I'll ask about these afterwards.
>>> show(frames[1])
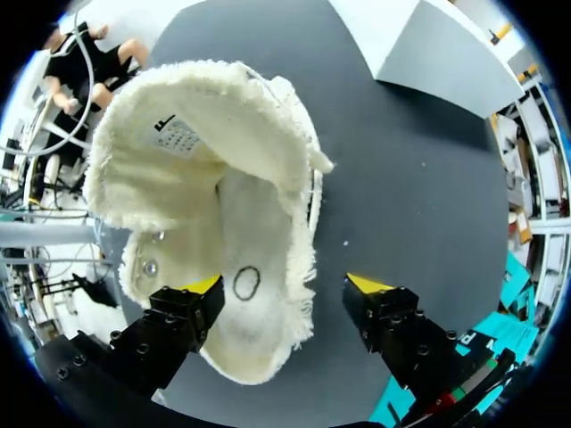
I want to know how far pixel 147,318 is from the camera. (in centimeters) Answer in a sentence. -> Pixel 147,318 is at a depth of 5.6 cm.
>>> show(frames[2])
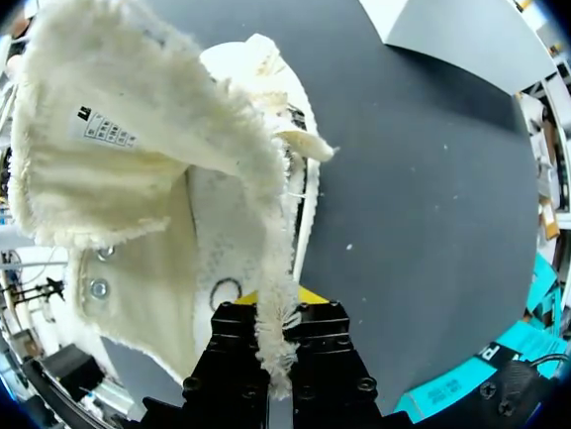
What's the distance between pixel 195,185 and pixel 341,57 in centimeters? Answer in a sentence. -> Pixel 195,185 and pixel 341,57 are 16.4 cm apart.
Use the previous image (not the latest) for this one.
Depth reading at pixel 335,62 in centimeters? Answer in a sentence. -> Pixel 335,62 appears at a camera distance of 17.9 cm.
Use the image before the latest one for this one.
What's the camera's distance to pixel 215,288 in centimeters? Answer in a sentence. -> The estimated depth of pixel 215,288 from the camera is 9.9 cm.
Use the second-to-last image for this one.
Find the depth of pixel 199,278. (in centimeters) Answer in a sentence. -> The distance from the camera to pixel 199,278 comes out to 12.3 cm.
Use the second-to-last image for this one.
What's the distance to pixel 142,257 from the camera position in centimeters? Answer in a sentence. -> Pixel 142,257 appears at a camera distance of 7.2 cm.
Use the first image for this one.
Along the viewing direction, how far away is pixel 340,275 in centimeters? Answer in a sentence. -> Pixel 340,275 lies at roughly 16.3 cm from the camera.
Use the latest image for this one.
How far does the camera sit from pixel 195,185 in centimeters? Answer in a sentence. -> The z-distance from the camera to pixel 195,185 is 13.4 cm.
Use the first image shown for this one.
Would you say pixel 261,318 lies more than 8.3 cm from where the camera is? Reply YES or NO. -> YES
